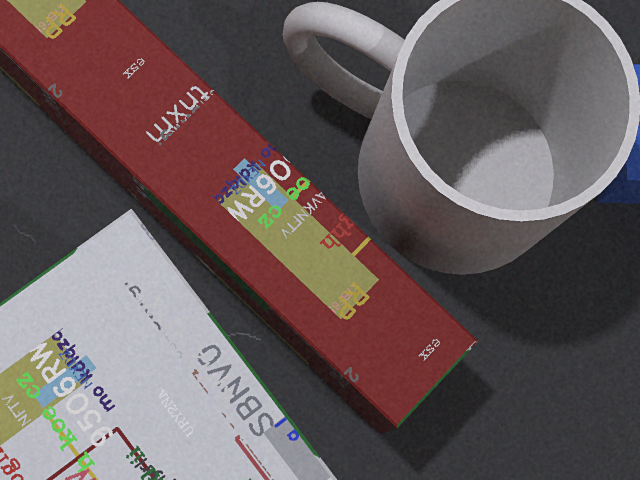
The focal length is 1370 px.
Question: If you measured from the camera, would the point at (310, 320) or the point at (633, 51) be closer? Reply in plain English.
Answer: The nearer to the camera, of the point at (310, 320) and the point at (633, 51), is the point at (310, 320).

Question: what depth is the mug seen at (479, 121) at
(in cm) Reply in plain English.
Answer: The mug seen at (479, 121) is at a depth of 47.2cm.

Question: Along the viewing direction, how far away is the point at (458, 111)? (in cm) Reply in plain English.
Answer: The estimated depth of the point at (458, 111) from the camera is 47.2cm.

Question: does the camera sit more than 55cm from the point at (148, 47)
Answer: no

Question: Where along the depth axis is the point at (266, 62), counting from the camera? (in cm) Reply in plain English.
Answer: The range from the camera to the point at (266, 62) is 47.4cm.

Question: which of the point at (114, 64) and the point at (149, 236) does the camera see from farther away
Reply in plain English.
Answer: Between the point at (114, 64) and the point at (149, 236), the one lying at greater depth is the point at (114, 64).

